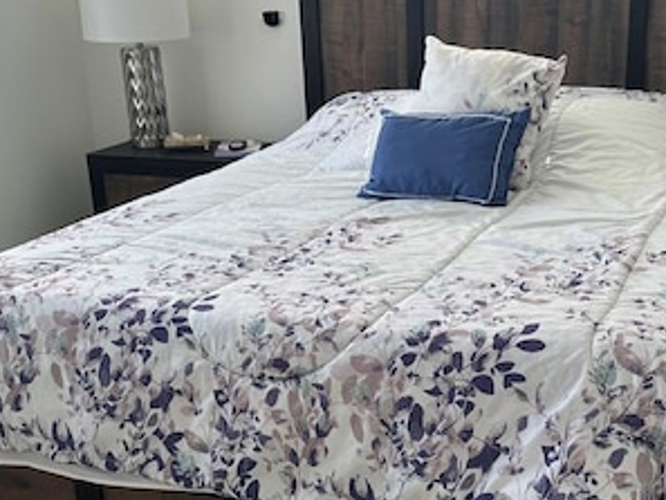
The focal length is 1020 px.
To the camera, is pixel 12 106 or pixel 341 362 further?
pixel 12 106

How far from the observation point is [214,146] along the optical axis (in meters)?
3.87

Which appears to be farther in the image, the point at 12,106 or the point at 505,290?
the point at 12,106

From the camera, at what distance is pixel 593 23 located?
3.29 meters

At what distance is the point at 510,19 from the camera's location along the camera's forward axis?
3.38 metres

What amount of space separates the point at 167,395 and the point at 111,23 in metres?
2.22

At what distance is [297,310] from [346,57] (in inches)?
81.7

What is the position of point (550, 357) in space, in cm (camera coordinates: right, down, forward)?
(33, 16, 152)

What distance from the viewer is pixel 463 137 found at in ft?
8.32

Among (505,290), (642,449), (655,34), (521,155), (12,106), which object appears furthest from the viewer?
(12,106)

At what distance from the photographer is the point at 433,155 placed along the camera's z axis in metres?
2.53

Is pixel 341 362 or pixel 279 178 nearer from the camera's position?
pixel 341 362

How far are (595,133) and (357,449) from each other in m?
1.48

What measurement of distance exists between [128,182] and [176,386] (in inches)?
86.9

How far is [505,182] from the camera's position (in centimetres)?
246

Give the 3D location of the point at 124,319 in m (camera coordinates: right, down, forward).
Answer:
(-0.37, 0.12, 1.80)

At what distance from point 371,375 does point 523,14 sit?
2073 millimetres

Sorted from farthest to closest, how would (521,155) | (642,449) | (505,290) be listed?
(521,155) > (505,290) > (642,449)

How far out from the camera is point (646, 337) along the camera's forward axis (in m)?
1.51

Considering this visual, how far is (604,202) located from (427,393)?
97 cm

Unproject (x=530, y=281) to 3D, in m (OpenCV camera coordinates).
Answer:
(0.36, 0.06, 1.82)

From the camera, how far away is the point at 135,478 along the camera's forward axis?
5.91ft

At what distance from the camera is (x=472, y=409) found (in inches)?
61.0
